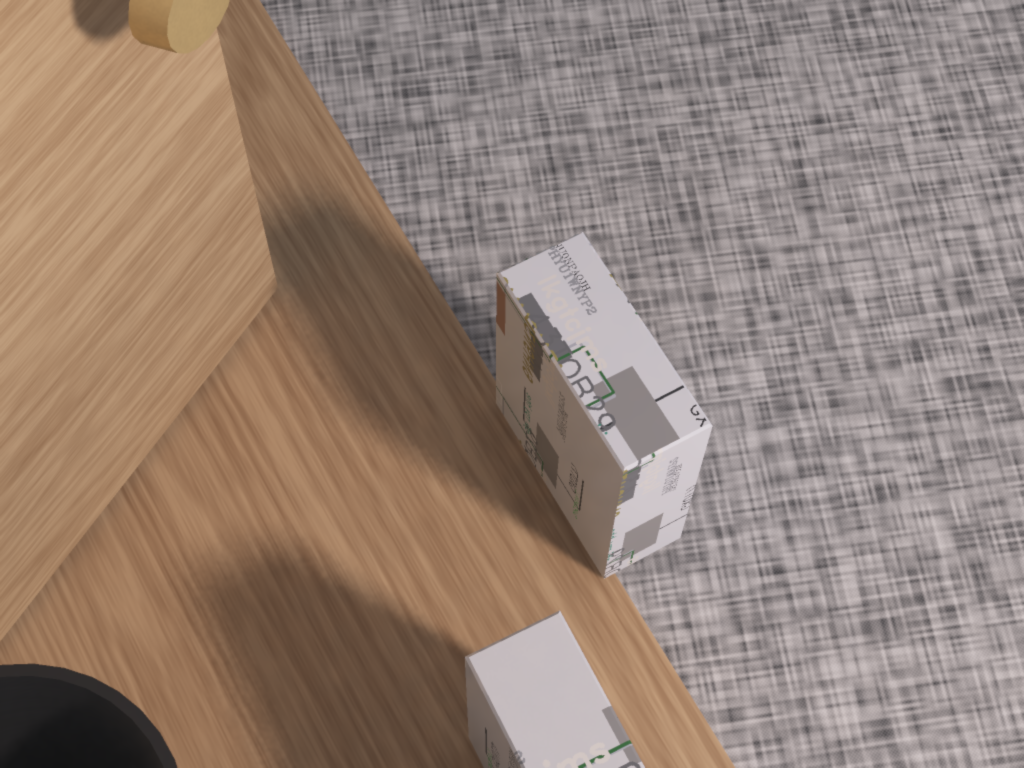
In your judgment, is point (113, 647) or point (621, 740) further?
point (113, 647)

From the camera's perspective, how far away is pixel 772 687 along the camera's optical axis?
51.8cm

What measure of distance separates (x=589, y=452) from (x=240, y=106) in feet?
0.703

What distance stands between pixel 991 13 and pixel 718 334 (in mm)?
175

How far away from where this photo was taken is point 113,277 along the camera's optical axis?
46.3 centimetres

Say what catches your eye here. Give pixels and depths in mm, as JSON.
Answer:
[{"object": "box", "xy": [596, 404], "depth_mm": 459}]

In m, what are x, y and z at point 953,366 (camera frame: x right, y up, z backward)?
(0.149, 0.006, -0.567)

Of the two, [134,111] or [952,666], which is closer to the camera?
[134,111]

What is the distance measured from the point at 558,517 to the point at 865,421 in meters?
0.108

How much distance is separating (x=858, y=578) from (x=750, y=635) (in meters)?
0.040

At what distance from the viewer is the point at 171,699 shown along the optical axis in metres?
0.512

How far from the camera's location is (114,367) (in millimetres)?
491

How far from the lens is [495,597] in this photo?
52.7 cm

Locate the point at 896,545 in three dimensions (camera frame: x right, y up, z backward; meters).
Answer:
(0.123, -0.052, -0.539)

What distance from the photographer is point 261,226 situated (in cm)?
53.3

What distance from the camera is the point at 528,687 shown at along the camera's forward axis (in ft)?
1.401

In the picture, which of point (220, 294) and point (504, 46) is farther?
point (504, 46)

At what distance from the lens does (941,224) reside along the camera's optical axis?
591mm
